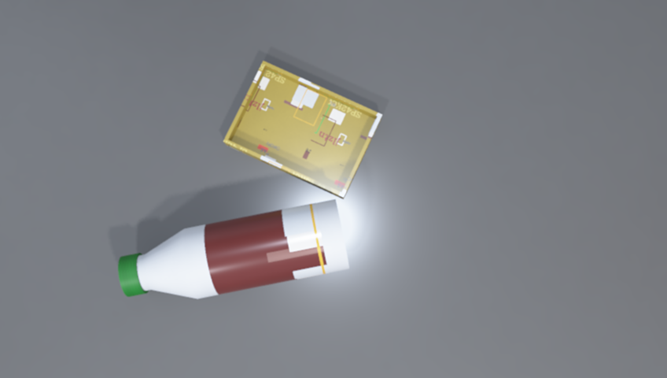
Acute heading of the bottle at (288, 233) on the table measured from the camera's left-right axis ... 11°
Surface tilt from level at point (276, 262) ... 29°
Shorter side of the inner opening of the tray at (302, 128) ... 6.5 centimeters
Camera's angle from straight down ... 8°
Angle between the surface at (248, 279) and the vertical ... 40°
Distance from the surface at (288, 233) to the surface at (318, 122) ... 10.4 centimeters
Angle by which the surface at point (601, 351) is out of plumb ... 90°
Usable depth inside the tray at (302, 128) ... 1.2 centimeters
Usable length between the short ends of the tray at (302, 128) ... 9.6 centimeters
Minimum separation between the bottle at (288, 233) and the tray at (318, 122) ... 0.7 centimeters
